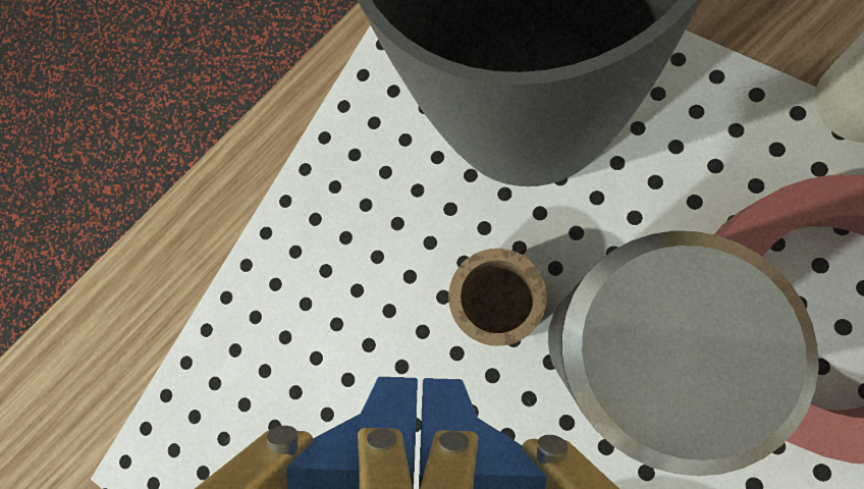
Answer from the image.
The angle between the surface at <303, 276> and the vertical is 90 degrees.
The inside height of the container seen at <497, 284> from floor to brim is 0.033 metres.
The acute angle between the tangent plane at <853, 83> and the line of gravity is 3 degrees.
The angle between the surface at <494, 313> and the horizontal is 0 degrees.
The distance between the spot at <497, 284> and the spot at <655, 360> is 0.138 metres.
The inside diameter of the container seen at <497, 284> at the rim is 0.029 metres.
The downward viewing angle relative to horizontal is 77 degrees.
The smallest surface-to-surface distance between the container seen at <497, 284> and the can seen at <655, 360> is 0.004 metres.
